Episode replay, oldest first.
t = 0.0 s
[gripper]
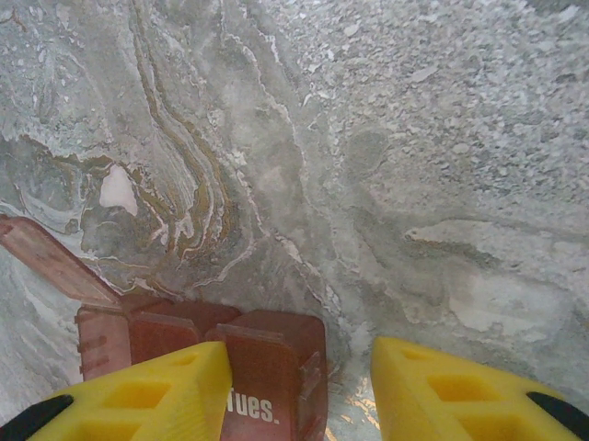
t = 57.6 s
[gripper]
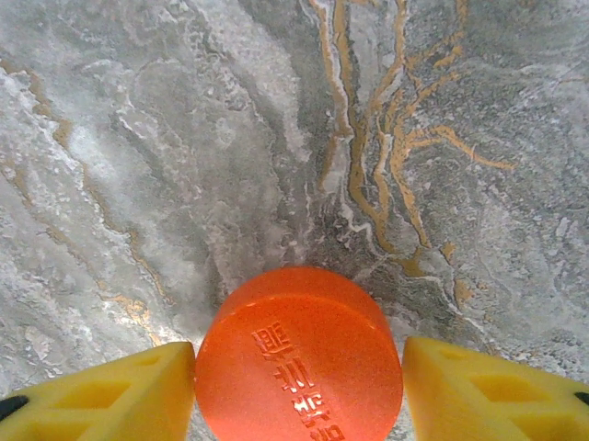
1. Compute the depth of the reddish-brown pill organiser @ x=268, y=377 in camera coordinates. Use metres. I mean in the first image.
0.089
